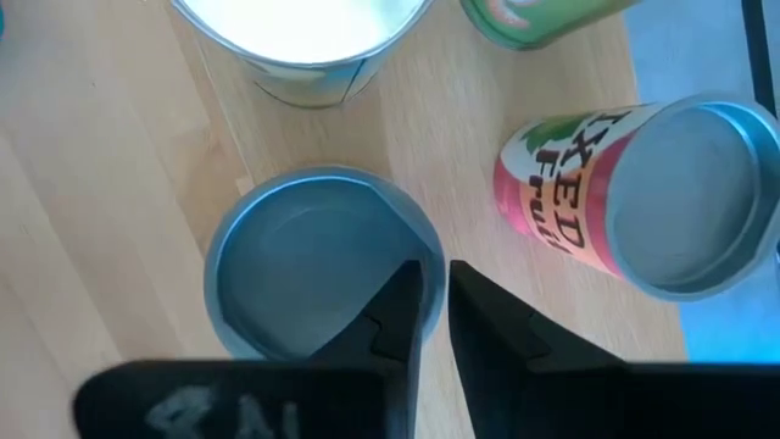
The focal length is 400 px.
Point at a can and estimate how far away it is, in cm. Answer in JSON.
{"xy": [638, 184], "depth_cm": 12.4}
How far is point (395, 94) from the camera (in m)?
0.183
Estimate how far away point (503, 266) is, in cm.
20.6
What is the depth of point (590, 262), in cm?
14.4
